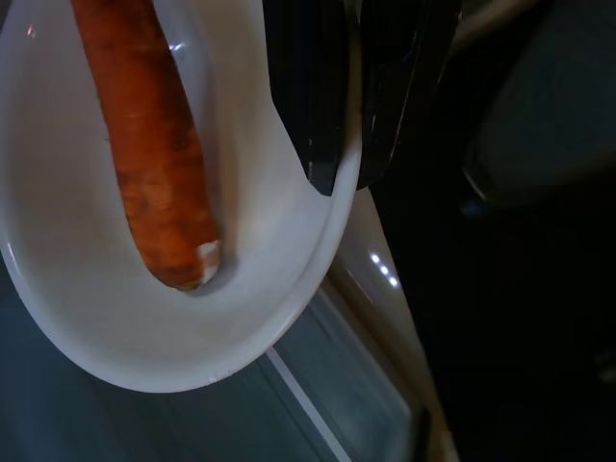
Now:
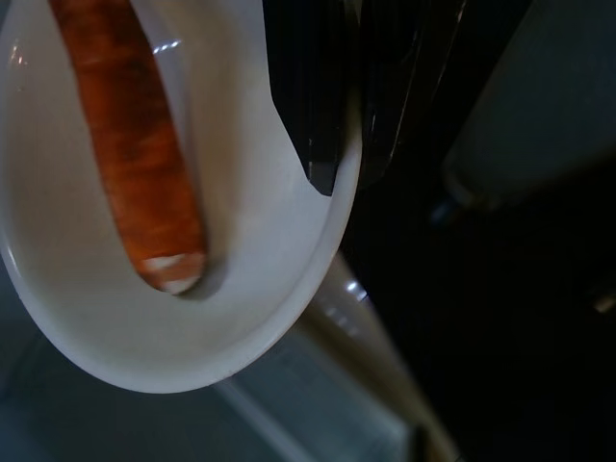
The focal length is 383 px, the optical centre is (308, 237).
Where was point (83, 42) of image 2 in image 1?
moved
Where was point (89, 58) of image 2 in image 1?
moved
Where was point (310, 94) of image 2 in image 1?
on the gripper
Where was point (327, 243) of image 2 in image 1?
moved
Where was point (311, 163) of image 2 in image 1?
on the gripper
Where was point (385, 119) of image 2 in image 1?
on the gripper
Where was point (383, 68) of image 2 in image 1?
on the gripper
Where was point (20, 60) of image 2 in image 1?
out of view
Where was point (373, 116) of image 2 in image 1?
on the gripper
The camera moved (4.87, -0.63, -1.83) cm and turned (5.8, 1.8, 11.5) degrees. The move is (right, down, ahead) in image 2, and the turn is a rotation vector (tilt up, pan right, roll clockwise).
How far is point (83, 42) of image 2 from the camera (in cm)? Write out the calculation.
In image 1: it moved, so can't triangulate
Estimated depth ~ 12.9 cm
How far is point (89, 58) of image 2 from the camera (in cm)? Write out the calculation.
In image 1: it moved, so can't triangulate
Estimated depth ~ 12.9 cm
